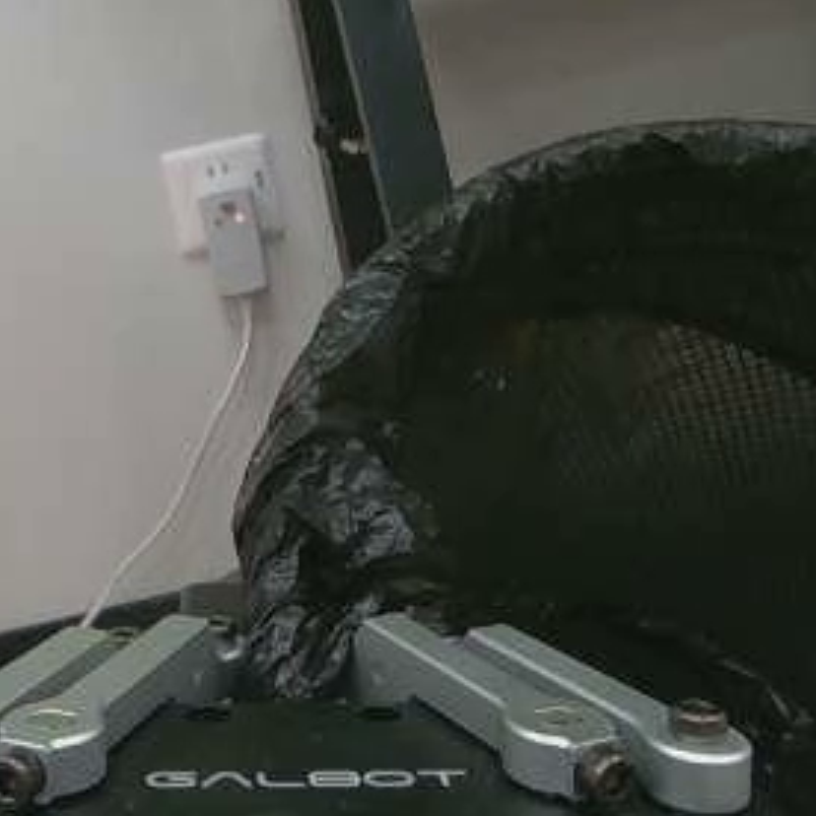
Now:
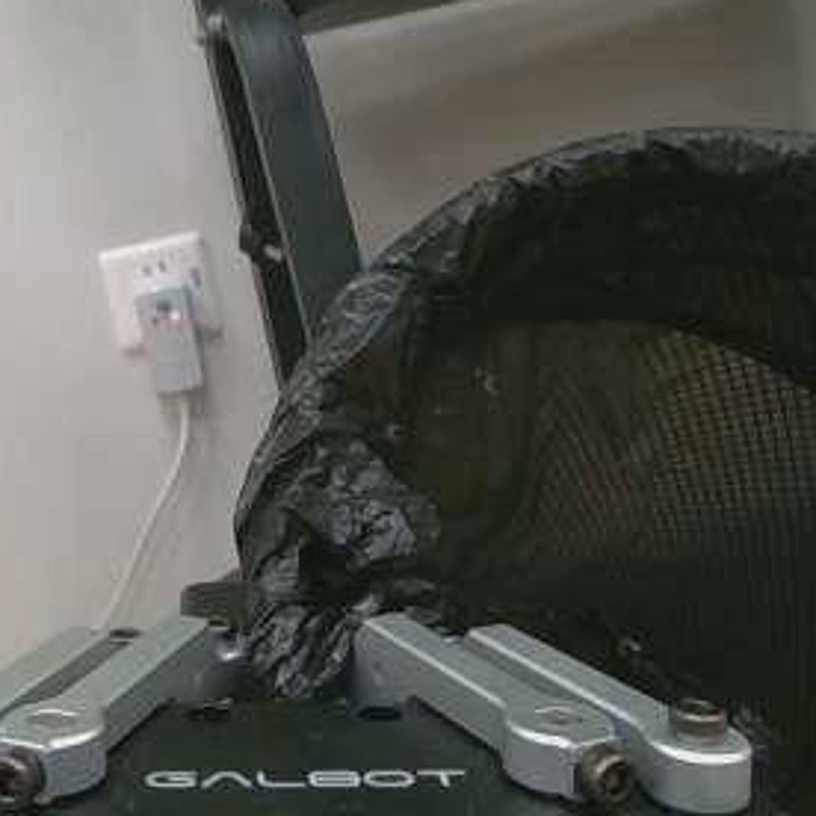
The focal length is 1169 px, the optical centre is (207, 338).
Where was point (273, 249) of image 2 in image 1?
[351, 143]
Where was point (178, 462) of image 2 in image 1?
[238, 369]
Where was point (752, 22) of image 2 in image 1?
out of view
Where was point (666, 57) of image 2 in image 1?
out of view
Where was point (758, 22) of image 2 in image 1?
out of view
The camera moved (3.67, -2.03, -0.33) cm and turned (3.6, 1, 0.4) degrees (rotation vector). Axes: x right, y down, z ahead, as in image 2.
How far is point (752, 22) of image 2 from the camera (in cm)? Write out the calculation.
Same point in image 1: out of view, so can't triangulate
Depth by eye ≈ 95.7 cm
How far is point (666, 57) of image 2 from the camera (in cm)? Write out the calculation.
Same point in image 1: out of view, so can't triangulate
Depth by eye ≈ 95.5 cm
